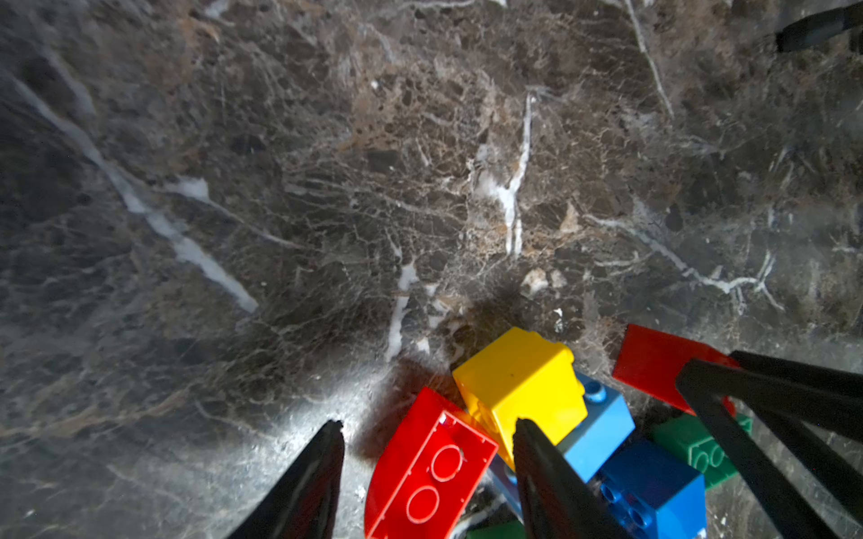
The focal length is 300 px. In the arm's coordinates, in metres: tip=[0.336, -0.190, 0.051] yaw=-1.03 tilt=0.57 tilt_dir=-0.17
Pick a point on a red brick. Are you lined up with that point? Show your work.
Red brick: pixel (429, 466)
Spot straight below the gripper: (392, 386)
Offset right in the image ≈ 0.008 m
Offset up in the image ≈ -0.022 m
Image right, in the arm's axes = (cos(yaw), sin(yaw)) = (cos(-1.03), sin(-1.03)) = (0.515, -0.857)
Image up, in the arm's axes = (-sin(yaw), cos(yaw)) = (0.857, 0.515)
Move = offset right × image right + offset up × image up = 0.008 × (0.515, -0.857) + (-0.022) × (0.857, 0.515) = (-0.015, -0.018) m
Target = tip + move = (0.336, -0.190) + (-0.015, -0.018) = (0.321, -0.208) m
Distance to move = √((-0.015)² + (-0.018)²) = 0.023 m
Lined up (within 0.02 m)? 0.023 ≥ 0.02, so no
